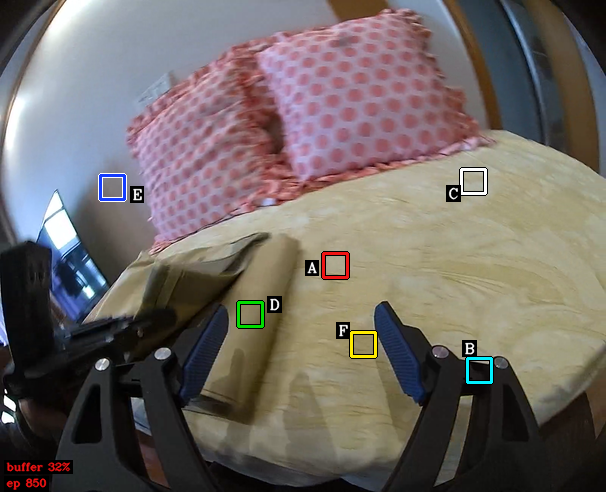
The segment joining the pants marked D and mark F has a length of 8 centimetres.
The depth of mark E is 72 centimetres.
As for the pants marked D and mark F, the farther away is the pants marked D.
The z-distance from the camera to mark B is 6 centimetres.
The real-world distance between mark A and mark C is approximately 23 centimetres.
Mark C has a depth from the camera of 24 centimetres.
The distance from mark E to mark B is 113 centimetres.
